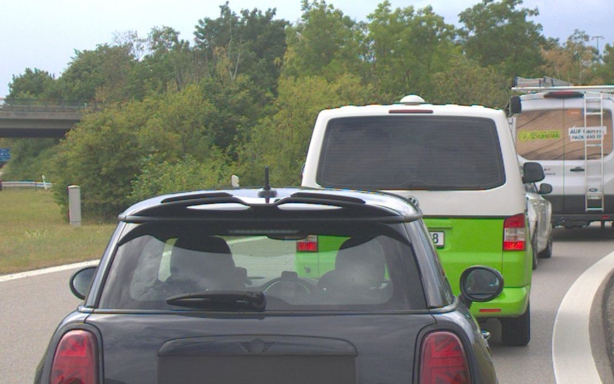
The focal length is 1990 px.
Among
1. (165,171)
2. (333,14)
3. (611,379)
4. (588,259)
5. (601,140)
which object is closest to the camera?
(611,379)

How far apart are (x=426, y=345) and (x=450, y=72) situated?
230ft

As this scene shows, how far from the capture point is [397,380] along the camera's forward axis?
670 cm

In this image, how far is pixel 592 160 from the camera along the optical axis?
1283 inches

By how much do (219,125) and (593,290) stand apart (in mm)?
53799

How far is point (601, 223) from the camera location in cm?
3238

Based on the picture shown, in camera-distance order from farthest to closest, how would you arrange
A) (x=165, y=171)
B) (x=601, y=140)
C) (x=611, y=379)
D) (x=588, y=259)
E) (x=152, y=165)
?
(x=152, y=165)
(x=165, y=171)
(x=601, y=140)
(x=588, y=259)
(x=611, y=379)

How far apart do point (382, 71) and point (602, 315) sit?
58312mm

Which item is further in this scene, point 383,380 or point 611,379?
point 611,379

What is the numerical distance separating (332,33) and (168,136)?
14634mm

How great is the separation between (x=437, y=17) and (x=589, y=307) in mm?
58824

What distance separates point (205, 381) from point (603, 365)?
837 centimetres

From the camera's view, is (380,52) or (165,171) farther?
(380,52)

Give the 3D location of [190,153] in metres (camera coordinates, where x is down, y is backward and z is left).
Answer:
(-1.31, -67.03, 3.91)

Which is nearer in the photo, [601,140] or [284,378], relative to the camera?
[284,378]

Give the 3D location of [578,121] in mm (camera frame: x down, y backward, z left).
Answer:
(-1151, -32640, -4459)

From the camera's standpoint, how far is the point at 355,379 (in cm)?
672

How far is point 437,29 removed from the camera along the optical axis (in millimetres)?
78117

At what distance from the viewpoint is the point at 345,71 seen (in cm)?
7613

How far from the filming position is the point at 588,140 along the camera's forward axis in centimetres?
3257

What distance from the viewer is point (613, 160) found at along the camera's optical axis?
3239 cm

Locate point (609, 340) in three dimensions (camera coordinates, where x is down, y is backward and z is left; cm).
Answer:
(123, -1657, -252)

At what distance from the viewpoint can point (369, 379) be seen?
22.1ft
